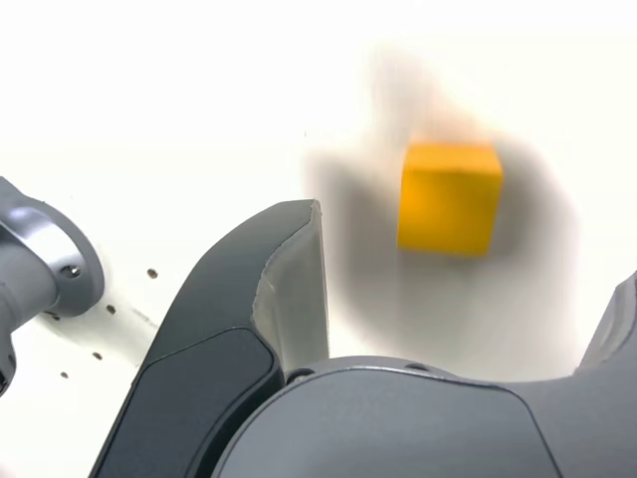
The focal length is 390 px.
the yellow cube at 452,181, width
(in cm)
Maybe 4.0cm.
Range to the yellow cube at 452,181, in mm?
The yellow cube at 452,181 sits about 163mm away.
